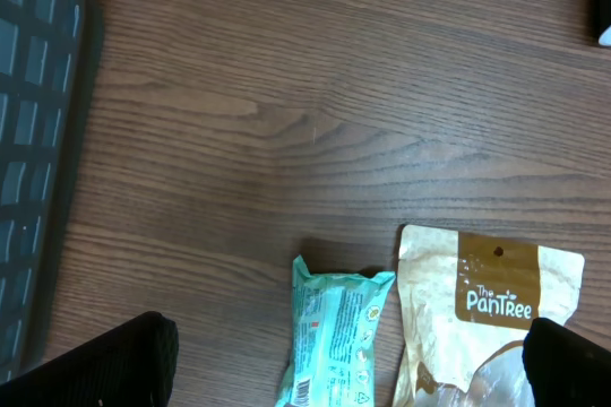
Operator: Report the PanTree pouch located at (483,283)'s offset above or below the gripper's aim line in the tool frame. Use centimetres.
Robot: down by 10.2
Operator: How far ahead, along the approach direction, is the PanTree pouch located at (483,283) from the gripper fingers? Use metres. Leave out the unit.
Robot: 0.151
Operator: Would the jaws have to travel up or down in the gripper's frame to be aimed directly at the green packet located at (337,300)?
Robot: down
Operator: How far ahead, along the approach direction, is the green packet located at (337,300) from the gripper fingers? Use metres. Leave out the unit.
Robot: 0.139
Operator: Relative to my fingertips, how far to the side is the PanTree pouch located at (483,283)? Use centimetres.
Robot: right by 10.3
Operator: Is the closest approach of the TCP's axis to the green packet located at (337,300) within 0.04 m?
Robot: nope
